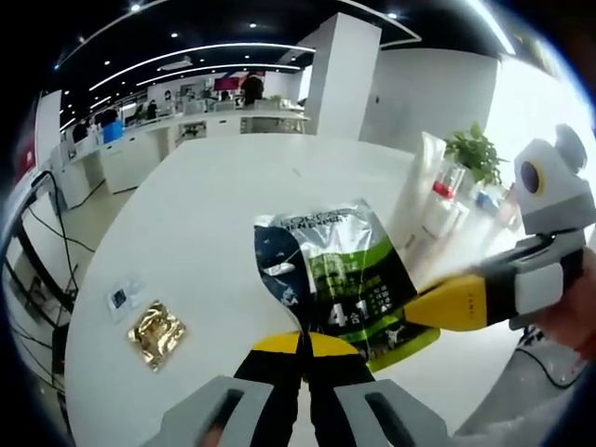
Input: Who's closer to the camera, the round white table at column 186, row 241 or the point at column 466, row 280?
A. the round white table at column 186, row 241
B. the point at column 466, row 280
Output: B
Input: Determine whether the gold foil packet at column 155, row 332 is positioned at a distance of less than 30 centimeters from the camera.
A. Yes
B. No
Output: A
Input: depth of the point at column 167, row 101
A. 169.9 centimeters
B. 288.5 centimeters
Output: B
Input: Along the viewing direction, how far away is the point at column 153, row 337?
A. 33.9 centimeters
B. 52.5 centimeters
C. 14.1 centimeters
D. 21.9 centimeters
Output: C
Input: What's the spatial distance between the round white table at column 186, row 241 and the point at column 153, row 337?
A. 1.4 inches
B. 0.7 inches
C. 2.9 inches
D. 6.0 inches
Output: D
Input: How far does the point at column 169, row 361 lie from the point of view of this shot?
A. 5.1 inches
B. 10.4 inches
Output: A
